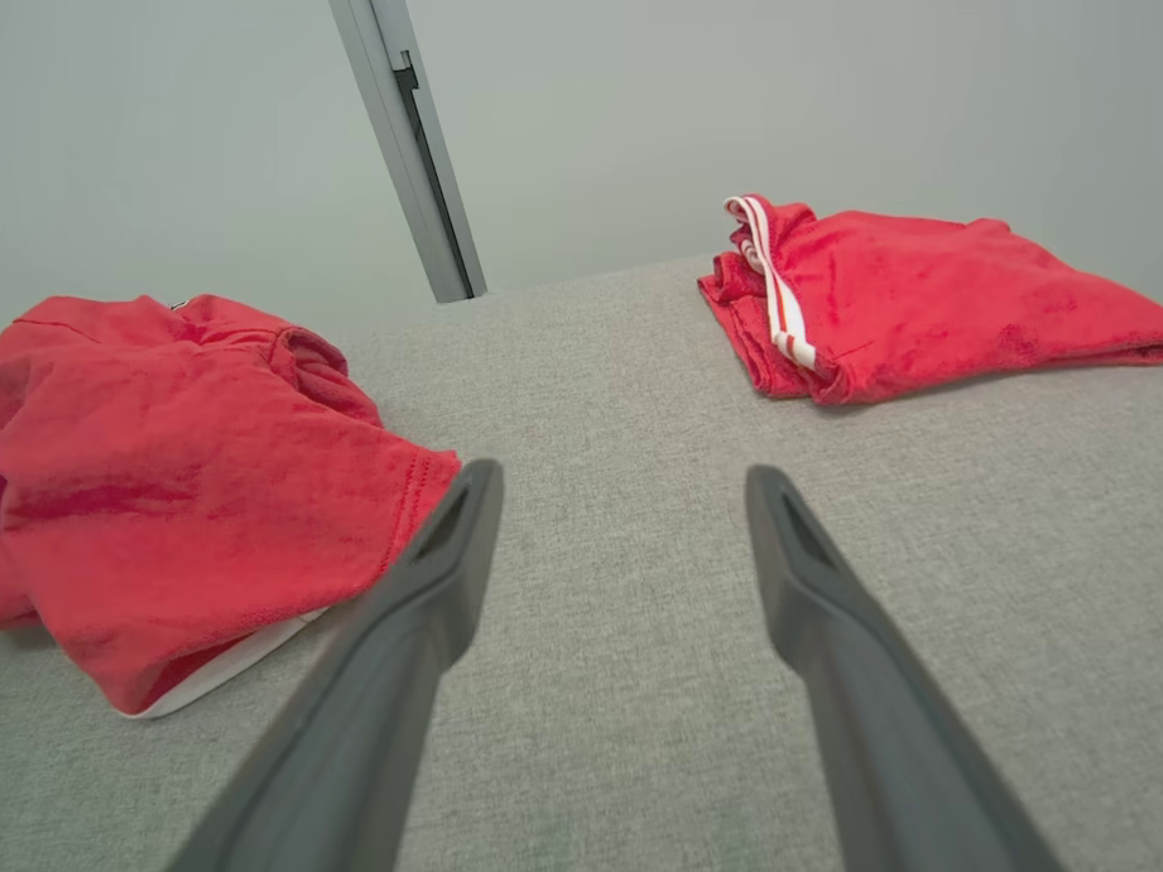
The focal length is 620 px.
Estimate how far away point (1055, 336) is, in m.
0.280
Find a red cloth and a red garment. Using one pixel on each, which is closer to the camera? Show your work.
Red cloth: at (878, 307), depth ≈ 30.1 cm
Red garment: at (187, 483), depth ≈ 19.8 cm
Compare the depths: 19.8 < 30.1
Answer: red garment
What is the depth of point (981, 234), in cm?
36.2
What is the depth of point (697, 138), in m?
0.638
